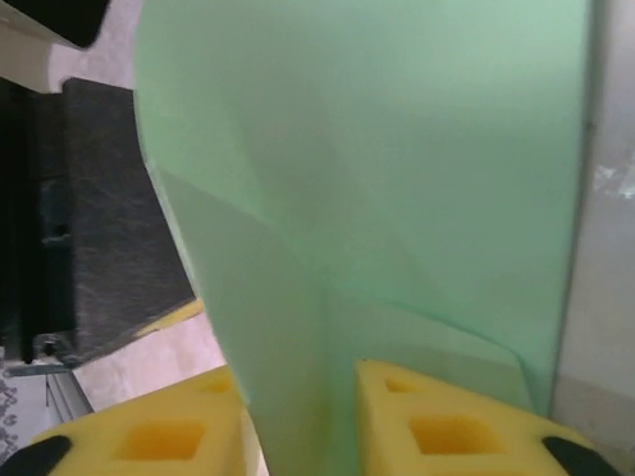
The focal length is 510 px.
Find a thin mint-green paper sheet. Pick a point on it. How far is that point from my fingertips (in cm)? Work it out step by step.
Where the fingertips would meet: pixel (310, 383), depth ≈ 9.3 cm
Thin mint-green paper sheet: pixel (361, 50), depth ≈ 9.6 cm
Ahead = object depth - fingertip depth = 9.6 - 9.3 = 0.3 cm
Right of the fingertips ≈ 1.0 cm
Down from the fingertips ≈ -6.3 cm
Distance = √(ahead² + right² + down²) = √(0.3² + 1.0² + (-6.3)²) = 6.4 cm
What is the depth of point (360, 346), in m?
0.09
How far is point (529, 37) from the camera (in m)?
0.08
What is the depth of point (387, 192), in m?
0.09
